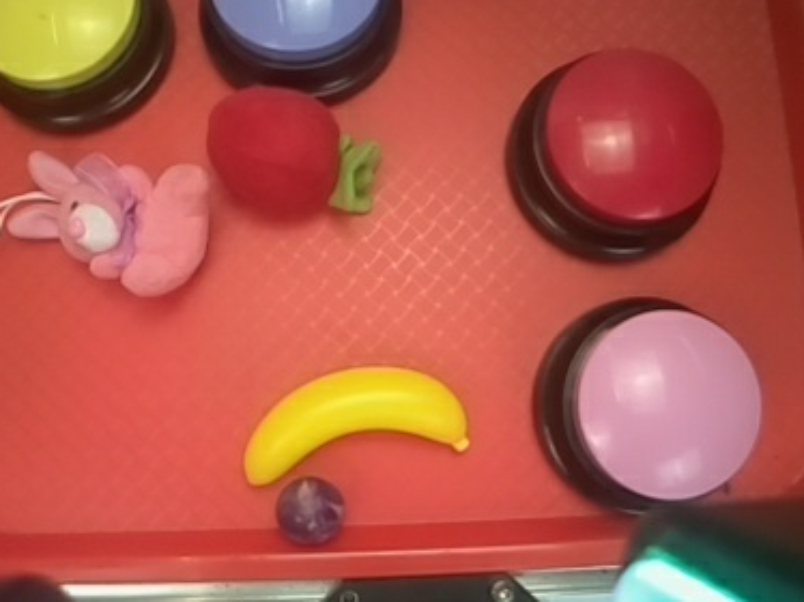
<question>Rotate the picture 90 degrees clockwise: which edge, top or bottom, is the red button near (630, 127) now closer to?</question>
<answer>bottom</answer>
<question>To centre the red tray near (67, 418), which direction would be counterproductive to pan, left or right?</question>
<answer>right</answer>
<question>A vertical line starts at the photo's centre and slides sideways. To reach a side edge without ever crossing the red button near (630, 127), which way should it slide, left or right?</question>
<answer>left</answer>
<question>Relative to the red tray near (67, 418), is the camera's pointing error a rightward one?</question>
<answer>yes</answer>
